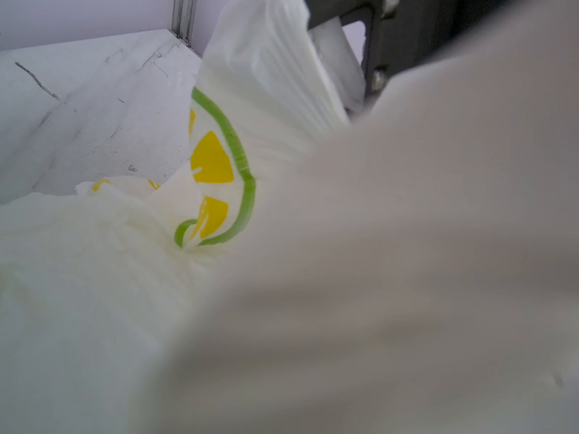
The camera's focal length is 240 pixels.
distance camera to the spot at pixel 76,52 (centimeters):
35.6
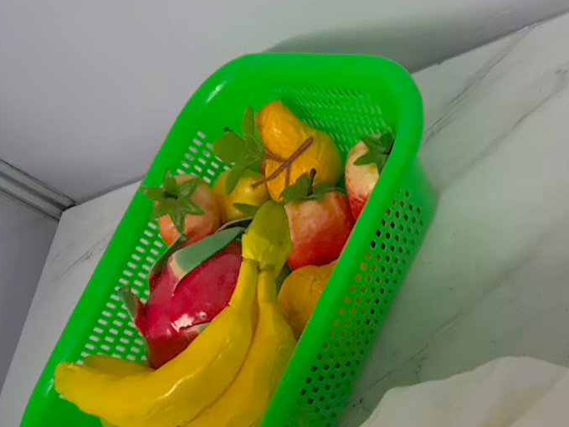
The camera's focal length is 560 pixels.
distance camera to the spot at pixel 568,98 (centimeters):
37.6
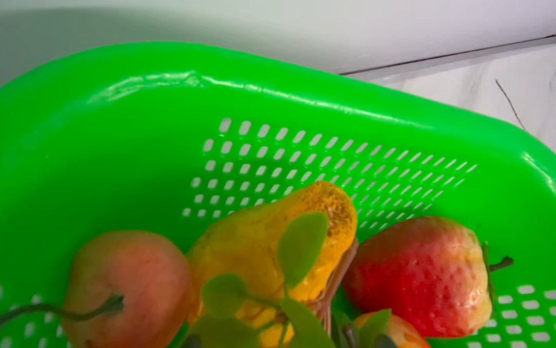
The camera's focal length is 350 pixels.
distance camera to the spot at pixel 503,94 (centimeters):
35.9
